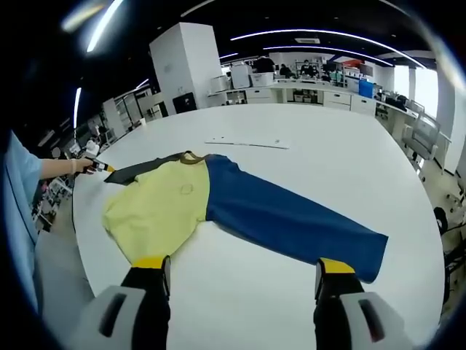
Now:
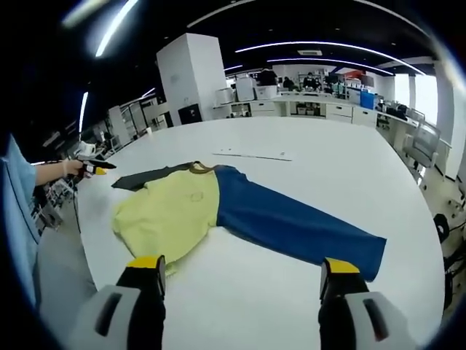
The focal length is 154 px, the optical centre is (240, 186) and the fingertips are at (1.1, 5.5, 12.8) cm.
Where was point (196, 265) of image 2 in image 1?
[186, 262]
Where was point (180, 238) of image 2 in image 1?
[168, 235]
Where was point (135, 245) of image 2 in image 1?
[124, 242]
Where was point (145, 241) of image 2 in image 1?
[135, 238]
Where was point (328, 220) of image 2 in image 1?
[325, 214]
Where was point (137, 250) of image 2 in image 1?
[127, 248]
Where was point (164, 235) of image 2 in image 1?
[154, 231]
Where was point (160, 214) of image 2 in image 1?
[150, 209]
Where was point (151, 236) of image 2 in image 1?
[141, 233]
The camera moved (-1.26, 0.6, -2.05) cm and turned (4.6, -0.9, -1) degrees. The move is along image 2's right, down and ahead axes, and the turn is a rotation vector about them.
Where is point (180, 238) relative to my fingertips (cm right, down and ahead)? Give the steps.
Same point in image 1: (168, 235)
Lens distortion: too large to triangulate
Depth by eye ≈ 24.8 cm
Right of the camera ≈ -10.7 cm
Down from the camera ≈ 9.3 cm
From the fingertips = (right, down, depth) - fingertips = (-10.7, 9.3, 24.8) - (1.1, 5.5, 12.8) = (-11.8, 3.8, 12.0) cm
Between the fingers? no
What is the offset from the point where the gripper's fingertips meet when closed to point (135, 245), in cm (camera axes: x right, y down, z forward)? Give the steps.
Same point in image 1: (124, 242)
Lens distortion: too large to triangulate
Depth by eye ≈ 23.7 cm
Right of the camera ≈ -20.9 cm
Down from the camera ≈ 11.7 cm
From the fingertips = (right, down, depth) - fingertips = (-20.9, 11.7, 23.7) - (1.1, 5.5, 12.8) = (-22.0, 6.2, 10.9) cm
Between the fingers? no
